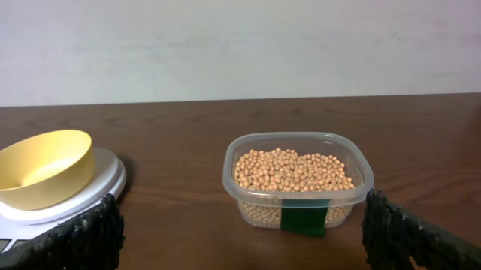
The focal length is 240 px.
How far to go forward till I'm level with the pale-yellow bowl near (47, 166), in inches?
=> 8.3 in.
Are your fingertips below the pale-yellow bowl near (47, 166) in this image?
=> Yes.
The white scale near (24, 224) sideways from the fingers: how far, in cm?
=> Left: 24.2 cm.
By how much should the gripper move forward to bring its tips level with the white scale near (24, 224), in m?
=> 0.132 m.
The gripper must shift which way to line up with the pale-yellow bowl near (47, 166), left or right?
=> Left.
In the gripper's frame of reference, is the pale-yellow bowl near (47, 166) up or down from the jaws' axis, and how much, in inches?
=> Down: 4.3 in.
